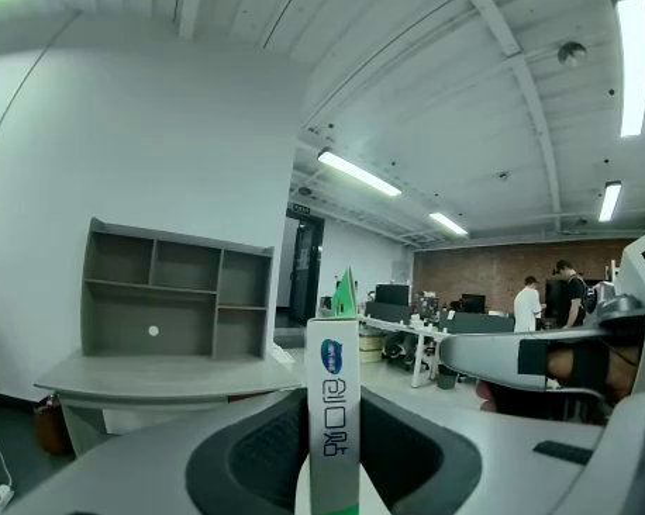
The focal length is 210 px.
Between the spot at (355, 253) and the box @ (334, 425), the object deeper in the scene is the spot at (355, 253).
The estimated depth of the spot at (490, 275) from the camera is 14 ft.
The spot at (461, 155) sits 7 ft from the camera.
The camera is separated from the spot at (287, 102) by 4 ft.
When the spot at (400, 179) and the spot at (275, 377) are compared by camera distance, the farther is the spot at (400, 179).
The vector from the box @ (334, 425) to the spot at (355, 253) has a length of 16 ft.
